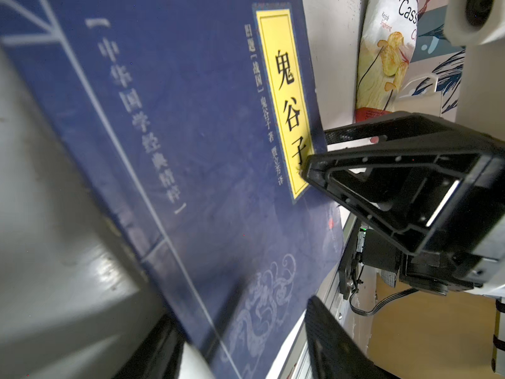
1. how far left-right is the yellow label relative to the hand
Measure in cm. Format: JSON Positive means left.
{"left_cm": -1.6}
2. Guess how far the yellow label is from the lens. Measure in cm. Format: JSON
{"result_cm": 10.3}
